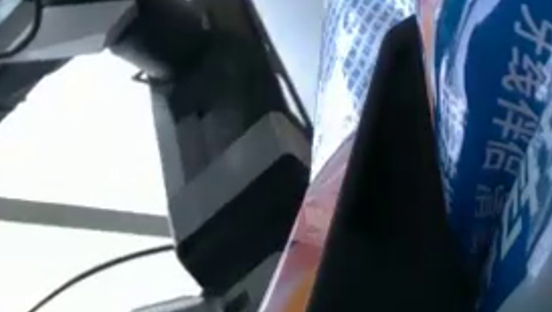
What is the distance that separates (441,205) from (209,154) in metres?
0.52

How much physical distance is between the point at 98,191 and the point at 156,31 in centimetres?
138.5

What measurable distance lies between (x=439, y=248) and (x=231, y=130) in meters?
0.52

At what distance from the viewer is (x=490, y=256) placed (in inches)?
2.77

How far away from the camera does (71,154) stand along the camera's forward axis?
194.0 cm

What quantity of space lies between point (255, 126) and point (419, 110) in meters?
0.48

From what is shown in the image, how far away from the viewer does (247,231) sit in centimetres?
55.7

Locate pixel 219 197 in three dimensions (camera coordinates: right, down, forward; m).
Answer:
(-0.043, 0.033, 0.564)

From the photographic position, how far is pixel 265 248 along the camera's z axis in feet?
1.82

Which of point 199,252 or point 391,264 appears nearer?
point 391,264

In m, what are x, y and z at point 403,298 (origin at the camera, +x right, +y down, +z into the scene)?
(0.014, 0.015, 0.072)

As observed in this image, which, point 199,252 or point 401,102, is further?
point 199,252

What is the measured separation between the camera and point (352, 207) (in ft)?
0.26

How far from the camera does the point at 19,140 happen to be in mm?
1885

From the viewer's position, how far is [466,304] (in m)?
0.07

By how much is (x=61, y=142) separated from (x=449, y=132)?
196.7cm

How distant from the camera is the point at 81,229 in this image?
1.81 meters

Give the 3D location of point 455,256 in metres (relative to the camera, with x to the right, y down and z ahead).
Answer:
(0.020, 0.011, 0.073)

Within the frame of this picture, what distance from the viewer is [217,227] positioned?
56.3 centimetres
